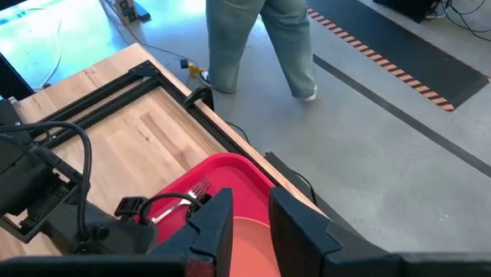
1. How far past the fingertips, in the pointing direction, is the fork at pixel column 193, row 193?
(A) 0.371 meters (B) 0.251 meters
(A)
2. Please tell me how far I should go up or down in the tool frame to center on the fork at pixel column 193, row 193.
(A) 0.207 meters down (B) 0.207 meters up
(A)
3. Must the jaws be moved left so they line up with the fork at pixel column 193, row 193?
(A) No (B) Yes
(B)
